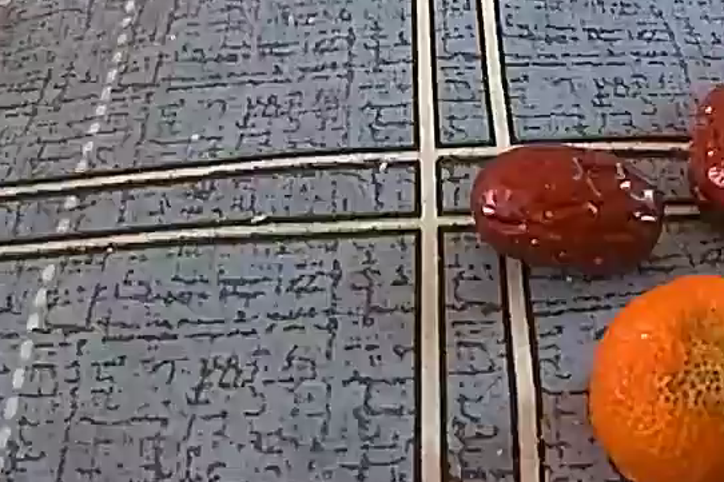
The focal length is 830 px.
Prompt: How wide does the wrinkled red date at (555,206) measure? [inches]
Response: 0.8

Prompt: How long is the wrinkled red date at (555,206) in reality? [inches]
Response: 1.3

Prompt: Say the depth of the wrinkled red date at (555,206). [inches]
Response: 5.3

